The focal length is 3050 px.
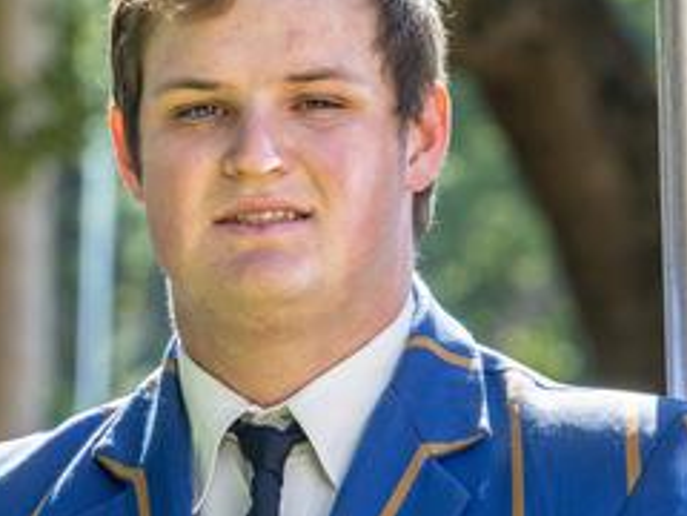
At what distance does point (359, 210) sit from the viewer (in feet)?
9.16

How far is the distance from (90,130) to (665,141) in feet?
33.2

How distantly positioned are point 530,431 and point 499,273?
30.3 m

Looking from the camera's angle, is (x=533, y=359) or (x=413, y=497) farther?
(x=533, y=359)

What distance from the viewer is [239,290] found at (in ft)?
9.11

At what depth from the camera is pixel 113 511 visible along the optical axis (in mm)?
2882

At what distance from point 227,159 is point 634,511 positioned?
484 mm

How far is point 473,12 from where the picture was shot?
8.00 meters

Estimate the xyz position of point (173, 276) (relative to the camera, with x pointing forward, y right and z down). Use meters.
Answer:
(2.85, -0.16, 0.02)

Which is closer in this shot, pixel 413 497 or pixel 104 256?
pixel 413 497

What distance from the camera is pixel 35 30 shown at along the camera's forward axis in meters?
14.5

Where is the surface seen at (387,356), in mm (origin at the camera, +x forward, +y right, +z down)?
(2874, 42, 93)

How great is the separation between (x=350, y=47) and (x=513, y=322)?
3211cm

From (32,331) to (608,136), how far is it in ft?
19.1

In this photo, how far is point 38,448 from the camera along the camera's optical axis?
119 inches

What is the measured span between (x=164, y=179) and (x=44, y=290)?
11724mm

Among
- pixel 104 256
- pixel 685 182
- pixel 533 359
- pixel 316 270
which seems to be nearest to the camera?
pixel 316 270

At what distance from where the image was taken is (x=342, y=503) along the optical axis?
9.14 feet

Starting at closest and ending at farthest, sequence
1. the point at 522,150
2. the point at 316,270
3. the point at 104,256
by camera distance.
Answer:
the point at 316,270 → the point at 522,150 → the point at 104,256

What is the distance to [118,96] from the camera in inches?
116

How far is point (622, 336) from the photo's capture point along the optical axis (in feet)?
28.2

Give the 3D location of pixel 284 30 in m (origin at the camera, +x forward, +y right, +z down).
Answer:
(2.78, -0.05, -0.21)

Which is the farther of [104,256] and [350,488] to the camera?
[104,256]
